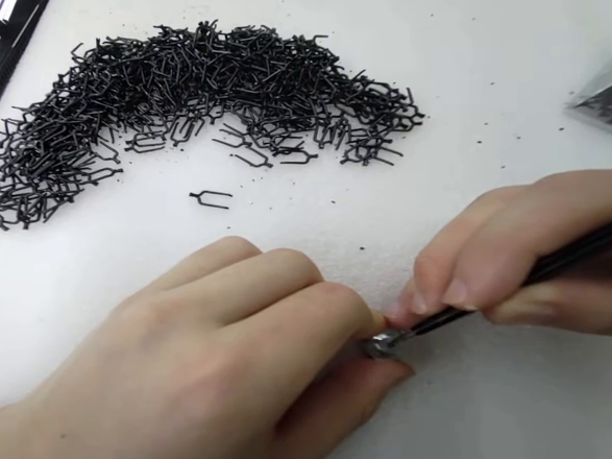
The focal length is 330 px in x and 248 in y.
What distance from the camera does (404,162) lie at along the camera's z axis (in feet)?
0.57

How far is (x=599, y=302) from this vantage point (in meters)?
0.10

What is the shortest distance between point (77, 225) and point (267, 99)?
0.12 m

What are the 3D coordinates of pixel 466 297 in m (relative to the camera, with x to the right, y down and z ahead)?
(0.040, 0.024, 0.104)

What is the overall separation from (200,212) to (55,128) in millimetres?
87

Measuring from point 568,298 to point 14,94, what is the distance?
244 mm

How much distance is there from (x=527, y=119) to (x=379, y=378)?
178 mm

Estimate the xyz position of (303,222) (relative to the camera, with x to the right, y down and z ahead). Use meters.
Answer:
(-0.002, -0.004, 0.153)

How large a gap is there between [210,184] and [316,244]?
0.197 feet

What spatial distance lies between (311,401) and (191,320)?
5.7 centimetres

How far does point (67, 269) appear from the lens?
0.12 meters

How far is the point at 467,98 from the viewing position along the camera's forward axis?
197 millimetres

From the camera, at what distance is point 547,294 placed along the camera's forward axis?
4.08 inches

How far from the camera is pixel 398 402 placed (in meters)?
0.14

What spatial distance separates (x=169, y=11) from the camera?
0.590ft

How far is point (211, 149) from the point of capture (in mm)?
154

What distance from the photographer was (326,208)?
0.16 m

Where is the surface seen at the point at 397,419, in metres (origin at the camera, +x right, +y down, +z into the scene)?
(0.030, 0.090, 0.135)
